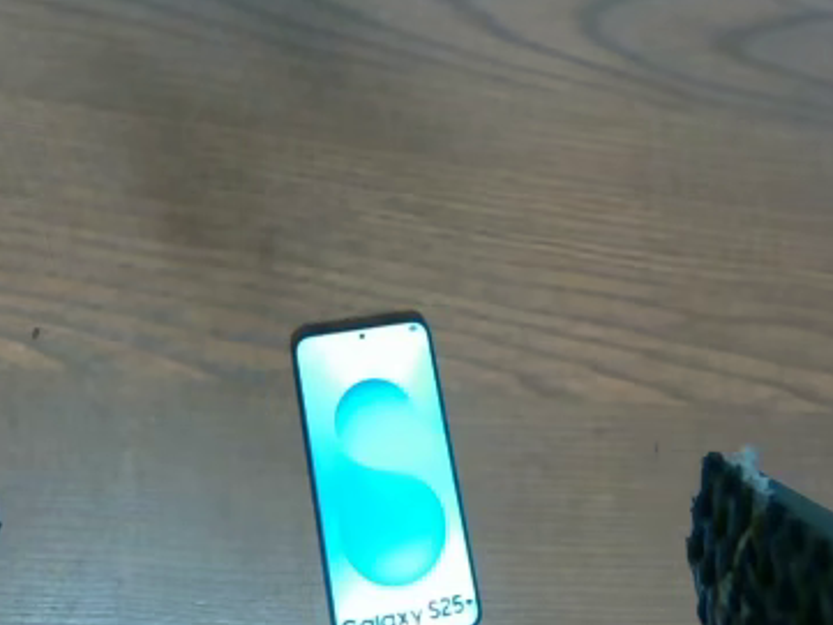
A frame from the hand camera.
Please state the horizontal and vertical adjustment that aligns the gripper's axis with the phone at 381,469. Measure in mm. Right by 19 millimetres / down by 201 millimetres
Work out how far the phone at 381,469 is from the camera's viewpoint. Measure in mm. About 382 millimetres
